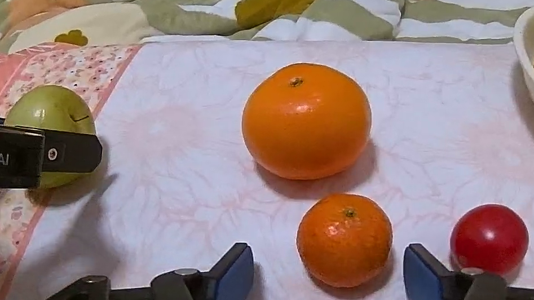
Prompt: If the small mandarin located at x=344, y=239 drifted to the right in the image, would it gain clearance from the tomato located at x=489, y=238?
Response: no

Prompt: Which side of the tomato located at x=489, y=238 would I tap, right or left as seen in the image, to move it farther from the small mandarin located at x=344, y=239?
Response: left

